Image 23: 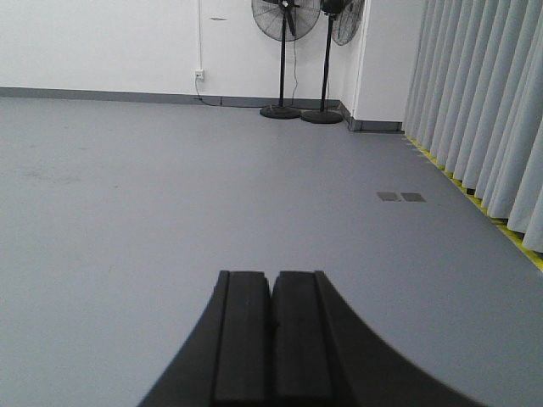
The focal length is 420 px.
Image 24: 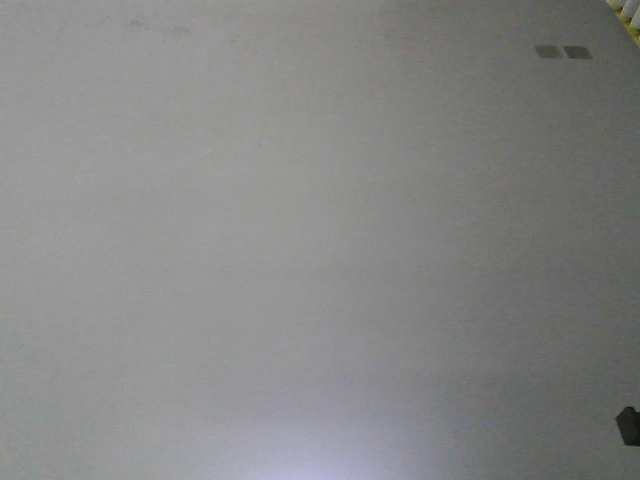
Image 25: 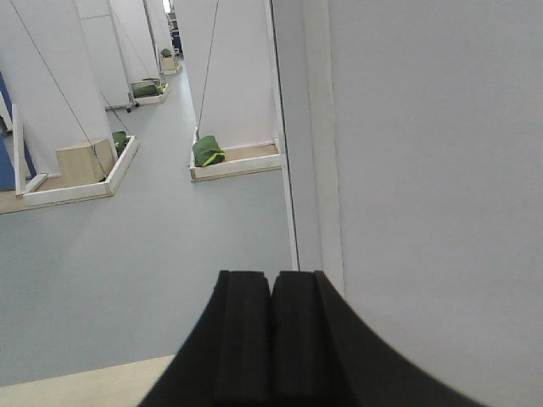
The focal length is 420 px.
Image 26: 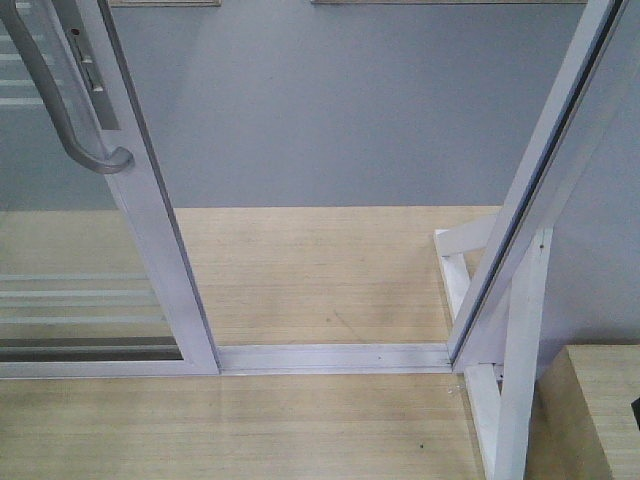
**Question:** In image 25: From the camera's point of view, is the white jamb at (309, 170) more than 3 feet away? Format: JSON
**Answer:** {"answer": false}

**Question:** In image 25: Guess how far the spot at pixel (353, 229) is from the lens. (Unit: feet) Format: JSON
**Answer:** {"answer_ft": 1.9}

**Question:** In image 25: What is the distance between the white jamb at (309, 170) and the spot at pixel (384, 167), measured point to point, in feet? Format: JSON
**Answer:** {"answer_ft": 0.3}

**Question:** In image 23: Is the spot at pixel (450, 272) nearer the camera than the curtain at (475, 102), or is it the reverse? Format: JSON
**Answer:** {"answer": "spot at pixel (450, 272)"}

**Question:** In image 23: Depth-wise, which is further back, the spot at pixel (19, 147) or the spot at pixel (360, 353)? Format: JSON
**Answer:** {"answer": "spot at pixel (19, 147)"}

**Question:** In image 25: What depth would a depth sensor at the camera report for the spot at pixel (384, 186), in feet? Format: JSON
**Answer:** {"answer_ft": 1.8}

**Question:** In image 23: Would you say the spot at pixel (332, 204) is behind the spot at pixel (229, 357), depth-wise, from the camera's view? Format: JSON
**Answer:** {"answer": true}

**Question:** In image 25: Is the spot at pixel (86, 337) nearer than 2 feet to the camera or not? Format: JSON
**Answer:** {"answer": false}

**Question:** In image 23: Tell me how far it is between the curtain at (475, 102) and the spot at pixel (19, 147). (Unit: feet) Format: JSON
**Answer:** {"answer_ft": 9.5}

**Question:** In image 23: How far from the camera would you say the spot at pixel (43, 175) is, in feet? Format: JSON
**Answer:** {"answer_ft": 8.2}

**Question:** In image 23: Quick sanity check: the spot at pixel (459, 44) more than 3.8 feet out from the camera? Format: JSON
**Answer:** {"answer": true}

